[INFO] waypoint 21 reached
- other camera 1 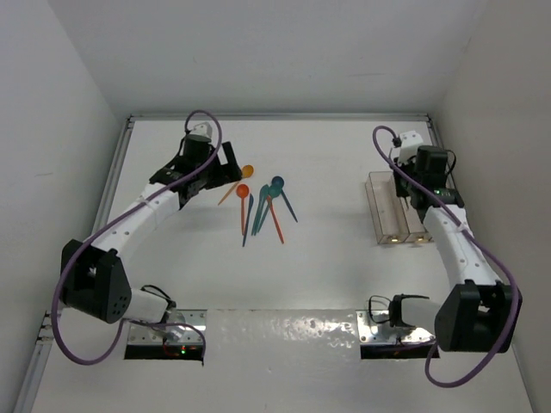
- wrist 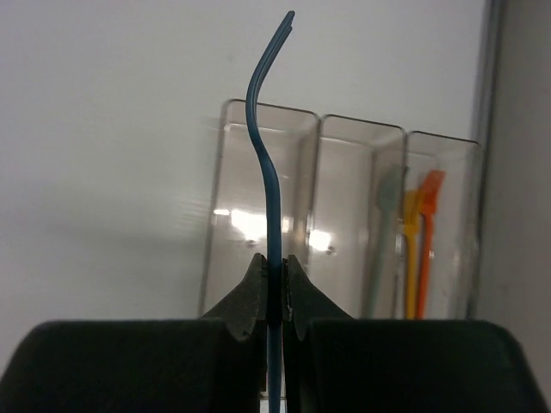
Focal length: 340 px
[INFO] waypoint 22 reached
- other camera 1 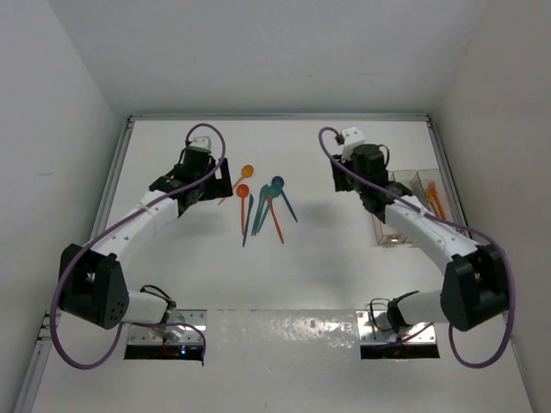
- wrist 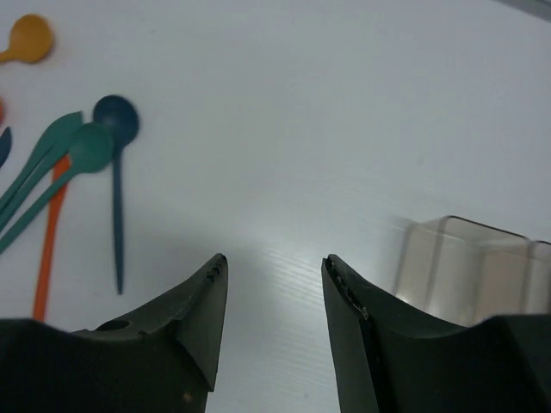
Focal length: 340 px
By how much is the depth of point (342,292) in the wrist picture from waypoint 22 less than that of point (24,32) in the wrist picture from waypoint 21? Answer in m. 0.184 m
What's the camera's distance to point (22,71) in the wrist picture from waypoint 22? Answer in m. 0.309 m
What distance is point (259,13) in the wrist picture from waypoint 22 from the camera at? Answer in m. 0.342 m
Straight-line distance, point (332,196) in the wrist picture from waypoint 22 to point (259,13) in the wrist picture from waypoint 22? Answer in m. 0.201 m
